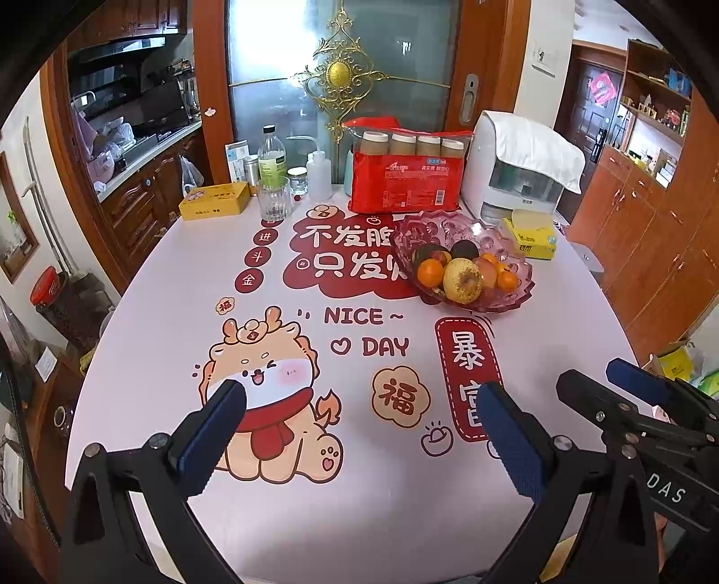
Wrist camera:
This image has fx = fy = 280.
[request] What's the camera's distance to the point @ 278,517?
[reply] Around 23.7 cm
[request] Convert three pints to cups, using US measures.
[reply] 6 cups
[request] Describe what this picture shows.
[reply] A round table with a pale cartoon-printed cover holds a bowl, a red package, bottles and boxes, with black gripper arms in the foreground and a kitchen behind.
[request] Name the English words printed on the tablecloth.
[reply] NICE DAY
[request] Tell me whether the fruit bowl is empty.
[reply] No, it holds fruit.
[request] Distance of the yellow rectangular tin @ 215,200 from camera < 100 cm? (Y/N)
[reply] Y
